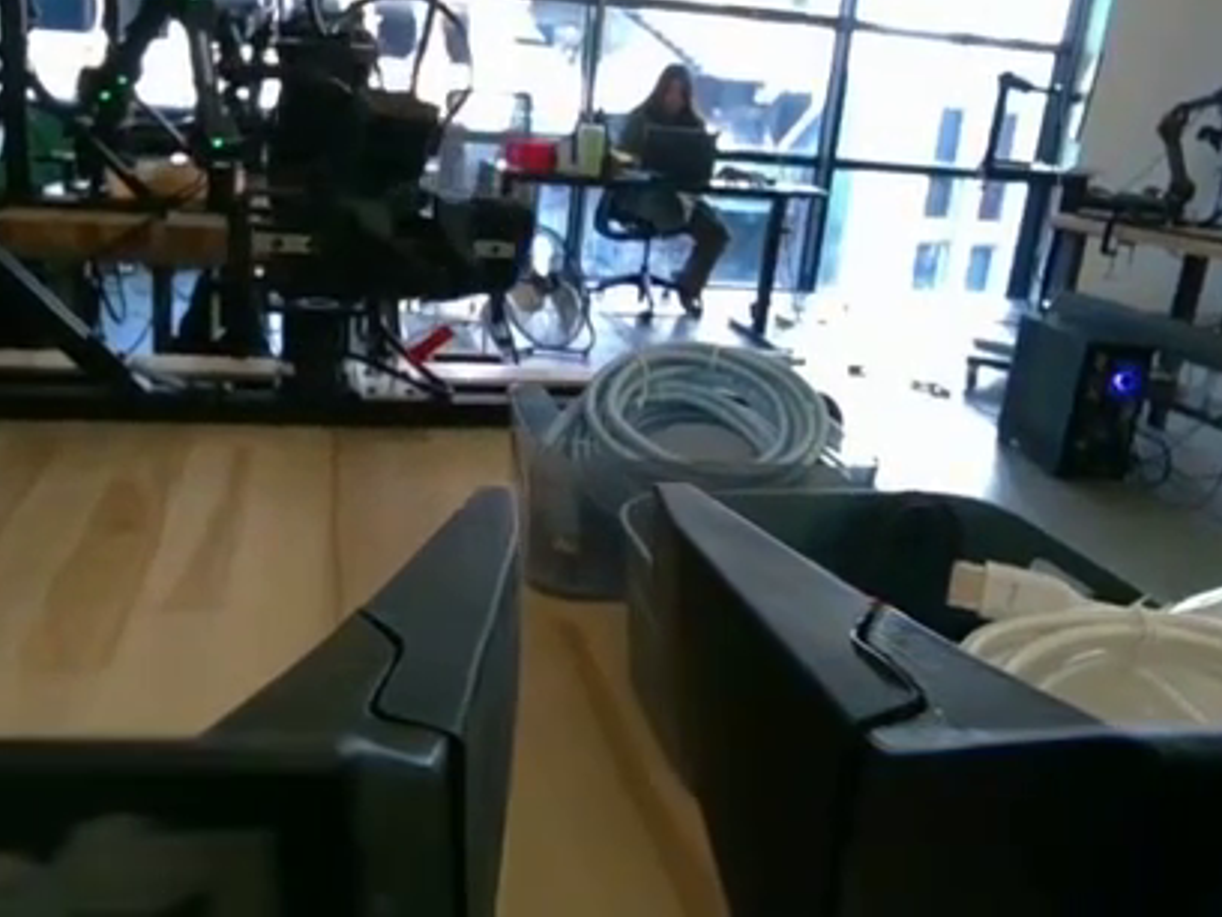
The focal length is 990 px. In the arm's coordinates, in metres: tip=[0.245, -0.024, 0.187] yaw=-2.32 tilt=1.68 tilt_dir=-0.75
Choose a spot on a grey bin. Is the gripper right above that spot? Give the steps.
Grey bin: at (834, 525)
Going straight down, the gripper lands: below the picture
Error right in the picture ≈ 0.151 m
Error up in the picture ≈ 0.340 m
Picture right, in the arm's axes = (cos(yaw), sin(yaw)) = (cos(-2.32), sin(-2.32)) = (-0.681, -0.732)
Picture up, in the arm's axes = (-sin(yaw), cos(yaw)) = (0.732, -0.681)
Move = error right × picture right + error up × picture up = 0.151 × (-0.681, -0.732) + 0.340 × (0.732, -0.681) = (0.146, -0.342) m
Target = tip + move = (0.245, -0.024) + (0.146, -0.342) = (0.391, -0.366) m
Length of the move = √(0.146² + (-0.342)²) = 0.372 m
Lined up (within 0.02 m)? 0.372 ≥ 0.02, so no
